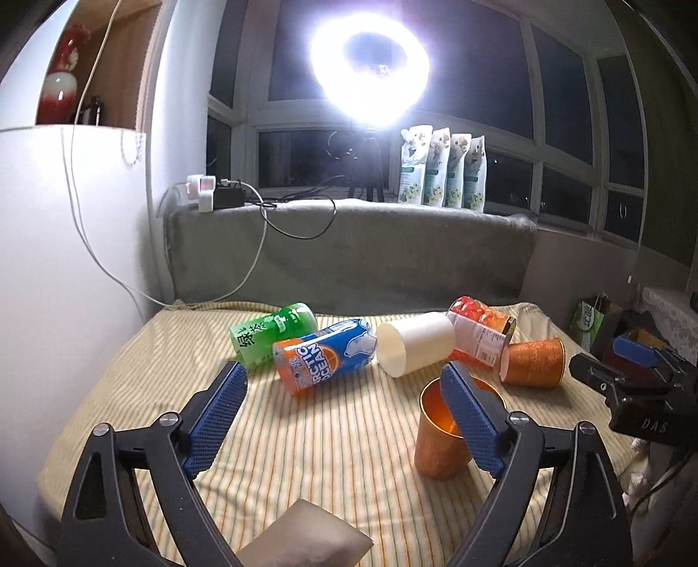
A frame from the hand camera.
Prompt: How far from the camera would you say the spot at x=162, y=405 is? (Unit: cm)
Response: 25.2 cm

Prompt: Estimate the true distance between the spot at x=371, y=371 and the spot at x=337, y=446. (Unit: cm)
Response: 13.1 cm

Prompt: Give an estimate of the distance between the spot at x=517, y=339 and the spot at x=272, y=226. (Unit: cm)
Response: 49.3 cm

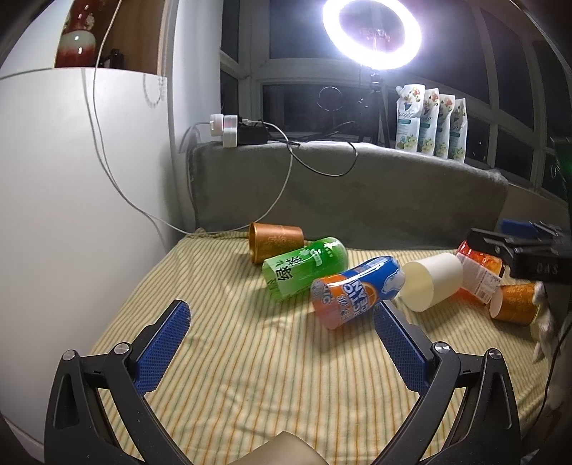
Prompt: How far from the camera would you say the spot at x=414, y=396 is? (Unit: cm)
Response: 15.1 cm

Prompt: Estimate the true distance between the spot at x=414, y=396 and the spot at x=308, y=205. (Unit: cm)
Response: 39.1 cm

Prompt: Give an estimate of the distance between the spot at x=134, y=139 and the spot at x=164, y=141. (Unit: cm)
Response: 10.0 cm

